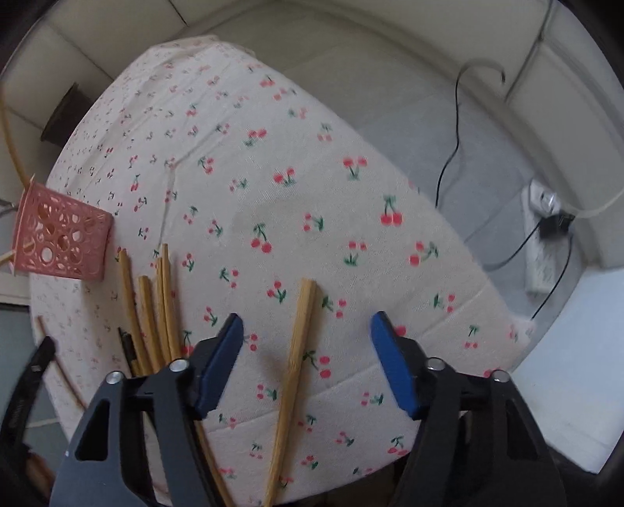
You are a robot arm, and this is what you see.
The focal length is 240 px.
Query: Farther one, the point at (229, 220) or the lone chopstick @ (296, 343)? Tell me briefly.
Result: The point at (229, 220) is deeper.
Query: Verify: the point at (123, 137) has smaller depth from the camera than the point at (273, 222). Return a boolean.
Result: false
Query: what depth is the point at (347, 250) at
In mm, please. Roughly is fine. Tell me briefly.
Result: Roughly 129 mm.
